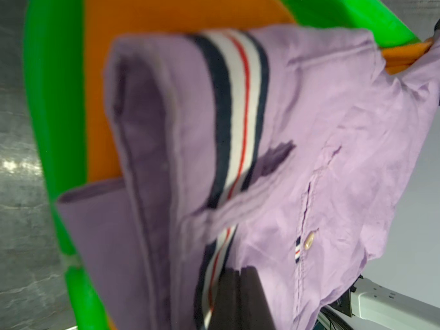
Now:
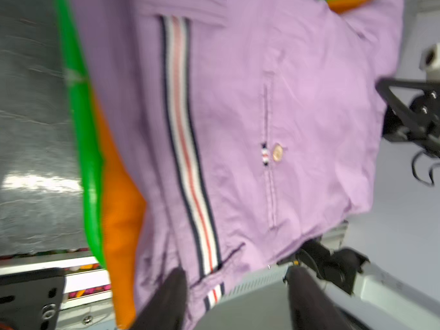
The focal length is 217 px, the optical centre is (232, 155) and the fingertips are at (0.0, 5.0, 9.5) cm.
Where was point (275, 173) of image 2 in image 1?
[305, 263]
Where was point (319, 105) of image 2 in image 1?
[356, 174]
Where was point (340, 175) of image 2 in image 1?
[364, 236]
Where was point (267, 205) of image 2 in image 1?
[293, 303]
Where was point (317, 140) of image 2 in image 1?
[348, 211]
